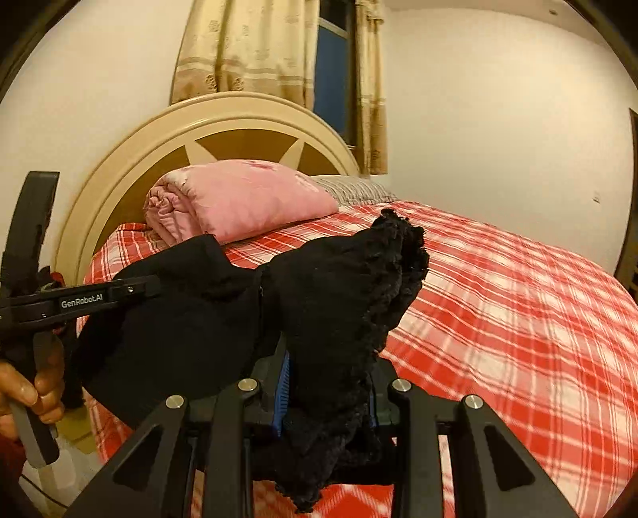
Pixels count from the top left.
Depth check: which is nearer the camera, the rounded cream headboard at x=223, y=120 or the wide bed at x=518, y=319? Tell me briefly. The wide bed, it seems.
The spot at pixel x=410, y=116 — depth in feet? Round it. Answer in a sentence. I'd say 5ft.
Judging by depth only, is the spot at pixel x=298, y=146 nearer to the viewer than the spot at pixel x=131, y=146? No
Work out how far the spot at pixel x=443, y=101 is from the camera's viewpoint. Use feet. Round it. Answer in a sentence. The spot at pixel x=443, y=101 sits about 5ft away.
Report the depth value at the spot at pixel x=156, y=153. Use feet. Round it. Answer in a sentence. It's about 2ft away.
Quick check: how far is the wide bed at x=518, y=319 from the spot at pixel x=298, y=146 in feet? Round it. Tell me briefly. Looks like 4ft.
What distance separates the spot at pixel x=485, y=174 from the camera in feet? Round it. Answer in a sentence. I'd estimate 5ft.
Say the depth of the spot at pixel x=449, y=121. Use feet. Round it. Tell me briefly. Around 5ft.
